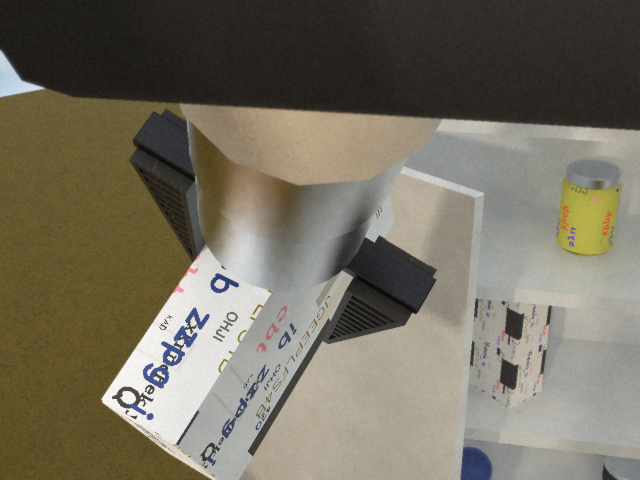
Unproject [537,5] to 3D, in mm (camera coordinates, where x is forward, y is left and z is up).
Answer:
(119, -27, 29)

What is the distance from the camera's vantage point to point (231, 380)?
1.336 ft

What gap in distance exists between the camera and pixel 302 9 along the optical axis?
0.125 metres

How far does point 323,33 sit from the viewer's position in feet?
0.422

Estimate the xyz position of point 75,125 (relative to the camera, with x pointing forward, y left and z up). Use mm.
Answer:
(4132, 1050, 492)

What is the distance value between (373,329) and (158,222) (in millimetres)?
2964

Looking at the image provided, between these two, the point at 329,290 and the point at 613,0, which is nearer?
the point at 613,0

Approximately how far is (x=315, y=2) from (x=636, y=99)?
0.046m

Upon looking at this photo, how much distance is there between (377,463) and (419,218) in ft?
1.047

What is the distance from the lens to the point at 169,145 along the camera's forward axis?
332 millimetres

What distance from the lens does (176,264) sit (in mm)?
2994

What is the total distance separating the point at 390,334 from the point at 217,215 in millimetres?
734

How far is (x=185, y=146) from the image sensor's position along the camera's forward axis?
33.2 cm

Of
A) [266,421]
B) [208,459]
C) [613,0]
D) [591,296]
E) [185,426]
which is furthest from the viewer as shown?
[591,296]

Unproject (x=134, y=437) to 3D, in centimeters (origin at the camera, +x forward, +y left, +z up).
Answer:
(223.0, 43.0, -45.8)

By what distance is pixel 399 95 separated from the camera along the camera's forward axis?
0.140 m

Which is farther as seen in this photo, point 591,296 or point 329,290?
point 591,296

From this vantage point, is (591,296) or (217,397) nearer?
(217,397)

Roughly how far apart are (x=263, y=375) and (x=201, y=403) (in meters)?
0.053

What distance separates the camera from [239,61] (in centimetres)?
13.7

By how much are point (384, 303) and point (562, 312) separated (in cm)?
112.9

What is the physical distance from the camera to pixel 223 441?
16.86 inches

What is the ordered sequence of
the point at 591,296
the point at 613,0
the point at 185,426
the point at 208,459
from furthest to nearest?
the point at 591,296 > the point at 208,459 > the point at 185,426 > the point at 613,0
